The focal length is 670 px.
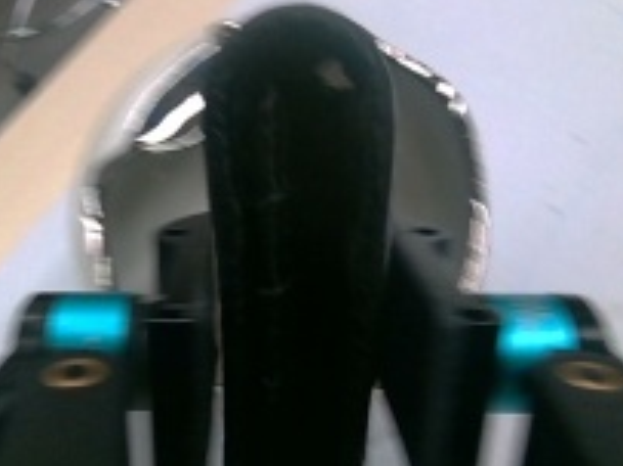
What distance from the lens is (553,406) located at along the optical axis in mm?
73

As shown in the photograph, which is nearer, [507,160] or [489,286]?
[489,286]

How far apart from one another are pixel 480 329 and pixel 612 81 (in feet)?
0.910

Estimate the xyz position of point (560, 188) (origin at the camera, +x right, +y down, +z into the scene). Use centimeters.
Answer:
(10.6, -1.9, 30.2)

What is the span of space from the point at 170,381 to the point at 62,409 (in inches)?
0.73

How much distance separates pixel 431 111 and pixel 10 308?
0.205 meters

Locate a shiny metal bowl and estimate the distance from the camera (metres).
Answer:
(452, 154), 0.223 metres

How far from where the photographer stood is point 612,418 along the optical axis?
71 millimetres

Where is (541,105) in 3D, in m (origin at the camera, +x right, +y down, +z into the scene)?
(0.104, -0.058, 0.321)

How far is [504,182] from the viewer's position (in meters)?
0.305

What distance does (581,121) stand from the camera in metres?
0.316

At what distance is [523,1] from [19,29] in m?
1.121

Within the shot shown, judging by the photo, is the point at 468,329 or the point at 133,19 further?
the point at 133,19

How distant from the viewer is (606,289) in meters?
0.280

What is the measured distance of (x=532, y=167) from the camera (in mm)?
307

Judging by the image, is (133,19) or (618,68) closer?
(618,68)

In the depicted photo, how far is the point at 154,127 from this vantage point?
0.625 ft

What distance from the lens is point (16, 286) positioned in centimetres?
30.0
